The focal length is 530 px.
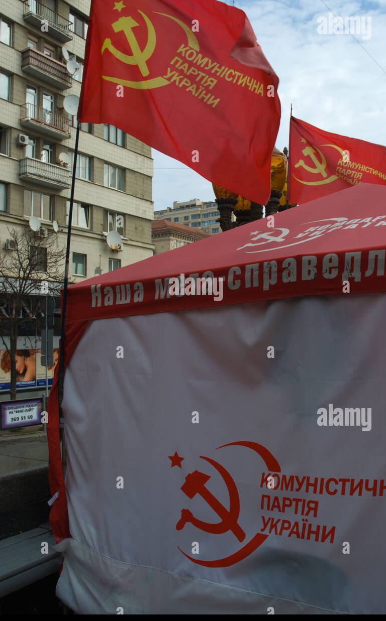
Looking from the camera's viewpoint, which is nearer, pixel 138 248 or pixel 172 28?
pixel 172 28

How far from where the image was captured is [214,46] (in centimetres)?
471

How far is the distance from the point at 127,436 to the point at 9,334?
1912 cm

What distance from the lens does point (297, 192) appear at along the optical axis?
7417 mm

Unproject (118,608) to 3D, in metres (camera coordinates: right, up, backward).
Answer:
(-0.45, -1.81, -3.21)

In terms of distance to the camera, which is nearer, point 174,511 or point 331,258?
point 331,258

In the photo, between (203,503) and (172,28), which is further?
(172,28)

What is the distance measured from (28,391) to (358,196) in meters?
24.4

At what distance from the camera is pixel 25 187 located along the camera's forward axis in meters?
25.8

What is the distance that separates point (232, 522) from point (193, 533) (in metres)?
0.28

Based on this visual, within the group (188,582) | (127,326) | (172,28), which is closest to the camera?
(188,582)

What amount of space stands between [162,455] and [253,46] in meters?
3.83

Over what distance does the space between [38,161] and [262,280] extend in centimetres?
2513

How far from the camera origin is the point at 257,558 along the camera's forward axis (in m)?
2.86

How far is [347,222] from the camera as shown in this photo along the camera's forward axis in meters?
3.27

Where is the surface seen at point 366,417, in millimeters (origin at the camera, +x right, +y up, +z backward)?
(874, -541, -2653)

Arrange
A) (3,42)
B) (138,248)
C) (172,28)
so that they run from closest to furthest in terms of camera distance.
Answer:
(172,28), (3,42), (138,248)

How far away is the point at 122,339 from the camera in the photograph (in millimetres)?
3636

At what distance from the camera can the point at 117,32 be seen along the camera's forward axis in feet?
13.5

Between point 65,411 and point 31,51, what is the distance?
26.2m

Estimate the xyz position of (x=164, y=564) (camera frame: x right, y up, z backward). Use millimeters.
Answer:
(-174, -1531, -3186)

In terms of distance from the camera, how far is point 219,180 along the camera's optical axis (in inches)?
177

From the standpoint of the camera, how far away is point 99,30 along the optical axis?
406 centimetres
